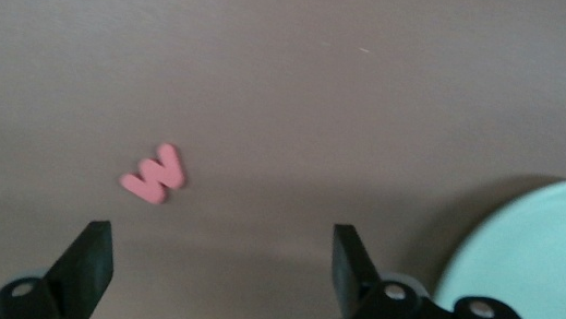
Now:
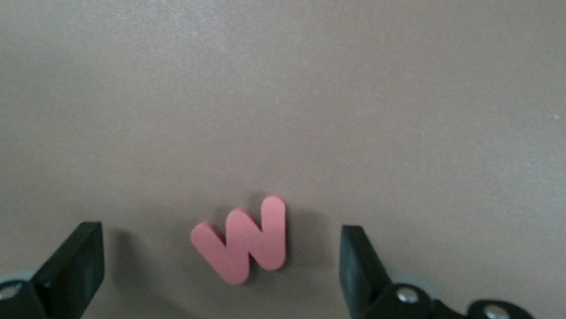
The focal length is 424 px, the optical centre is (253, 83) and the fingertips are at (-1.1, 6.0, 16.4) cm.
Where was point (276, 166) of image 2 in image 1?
[163, 126]
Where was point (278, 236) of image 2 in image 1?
[176, 167]
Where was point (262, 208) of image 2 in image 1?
[161, 153]
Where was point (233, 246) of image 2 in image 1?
[149, 181]
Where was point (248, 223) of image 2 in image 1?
[155, 165]
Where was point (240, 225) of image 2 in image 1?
[150, 168]
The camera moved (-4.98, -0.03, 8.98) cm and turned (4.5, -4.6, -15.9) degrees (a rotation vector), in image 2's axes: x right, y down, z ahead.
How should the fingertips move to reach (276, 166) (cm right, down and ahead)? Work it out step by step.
Match in image 1: (163, 126)
Lens distortion: small
Without the rotation = (163, 126) rotated by (-4.5, 4.6, 15.9) degrees = (184, 137)
Shift in x = 184 - 276 = -92 px
Pixels from centre = 184 - 253 = -69 px
Depth = (focal length * move right - pixels from centre * move ahead) / shift = (424 * (-4.98) - (-69) * 8.98) / (-92) = (-2111.52 - (-619.62)) / (-92) = -1491.9 / (-92) = 16.2 cm
Right of the camera = (x - centre x) * depth / focal length = (276 - 253) * 16.2 / 424 = 0.9 cm
Down from the camera = (y - centre y) * depth / focal length = (166 - 83) * 16.2 / 424 = 3.2 cm
Offset = (right, down, depth) - fingertips = (0.9, 3.2, 16.2) - (-1.1, 6.0, 16.4) = (2.0, -2.8, -0.2) cm
Between the fingers? no
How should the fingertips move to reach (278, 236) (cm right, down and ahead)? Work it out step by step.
Match in image 1: (176, 167)
Lens distortion: small
Without the rotation = (176, 167) rotated by (-4.5, 4.6, 15.9) degrees = (185, 181)
Shift in x = 185 - 278 = -93 px
Pixels from centre = 185 - 253 = -68 px
Depth = (focal length * move right - pixels from centre * move ahead) / shift = (424 * (-4.98) - (-68) * 8.98) / (-93) = (-2111.52 - (-610.64)) / (-93) = -1500.88 / (-93) = 16.1 cm
Right of the camera = (x - centre x) * depth / focal length = (278 - 253) * 16.1 / 424 = 0.9 cm
Down from the camera = (y - centre y) * depth / focal length = (236 - 83) * 16.1 / 424 = 5.8 cm
Offset = (right, down, depth) - fingertips = (0.9, 5.8, 16.1) - (-1.1, 6.0, 16.4) = (2.0, -0.2, -0.3) cm
Between the fingers? maybe
